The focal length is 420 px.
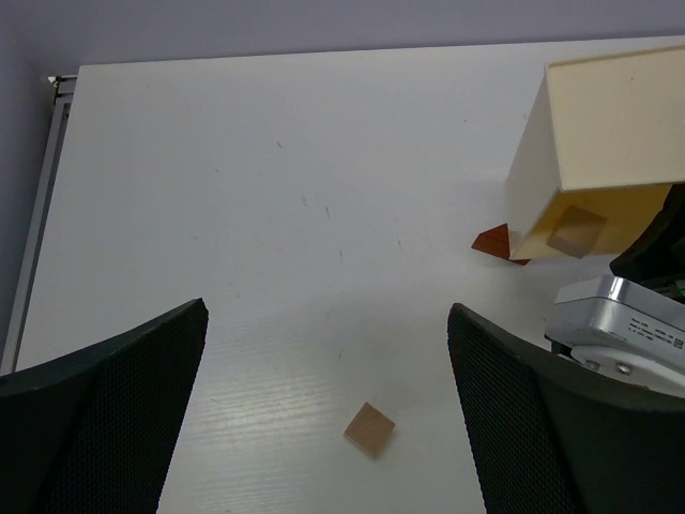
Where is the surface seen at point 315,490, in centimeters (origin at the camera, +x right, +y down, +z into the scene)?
(-2.1, 18.8, 33.8)

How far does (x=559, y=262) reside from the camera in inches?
17.47

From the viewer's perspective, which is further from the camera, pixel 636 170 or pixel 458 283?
pixel 458 283

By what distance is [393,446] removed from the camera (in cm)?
35.6

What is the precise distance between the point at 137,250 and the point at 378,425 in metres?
0.294

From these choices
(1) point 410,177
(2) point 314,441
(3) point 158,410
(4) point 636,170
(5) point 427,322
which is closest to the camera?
(3) point 158,410

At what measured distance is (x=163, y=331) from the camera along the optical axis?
11.6cm

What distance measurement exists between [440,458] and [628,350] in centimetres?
24.2

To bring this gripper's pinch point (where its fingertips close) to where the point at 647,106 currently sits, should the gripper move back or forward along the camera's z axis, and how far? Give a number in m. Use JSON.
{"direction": "forward", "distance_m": 0.062}

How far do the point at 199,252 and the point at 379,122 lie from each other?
269 mm

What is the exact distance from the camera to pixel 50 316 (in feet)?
1.293

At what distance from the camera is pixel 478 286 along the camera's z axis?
1.402ft

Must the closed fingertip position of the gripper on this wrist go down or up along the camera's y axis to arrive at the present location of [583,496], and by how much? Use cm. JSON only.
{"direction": "down", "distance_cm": 2.1}

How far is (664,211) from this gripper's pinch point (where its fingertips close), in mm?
184

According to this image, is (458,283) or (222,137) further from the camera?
(222,137)

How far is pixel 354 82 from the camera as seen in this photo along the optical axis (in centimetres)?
55.1

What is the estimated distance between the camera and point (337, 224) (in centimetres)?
45.3

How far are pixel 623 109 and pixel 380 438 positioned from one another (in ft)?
0.902

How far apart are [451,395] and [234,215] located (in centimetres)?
28.4

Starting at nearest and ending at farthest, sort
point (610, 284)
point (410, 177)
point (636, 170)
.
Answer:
1. point (610, 284)
2. point (636, 170)
3. point (410, 177)

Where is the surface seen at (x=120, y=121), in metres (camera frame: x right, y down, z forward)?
(-0.269, -0.168, 0.506)

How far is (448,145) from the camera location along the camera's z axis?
0.511 meters

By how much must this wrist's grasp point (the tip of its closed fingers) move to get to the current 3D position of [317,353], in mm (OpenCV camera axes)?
(-16, 70, 240)

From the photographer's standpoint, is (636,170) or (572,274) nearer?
(636,170)

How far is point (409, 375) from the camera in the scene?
38.3cm

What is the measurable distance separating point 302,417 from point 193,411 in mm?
95

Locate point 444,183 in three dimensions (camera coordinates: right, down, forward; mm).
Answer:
(120, -88, 485)
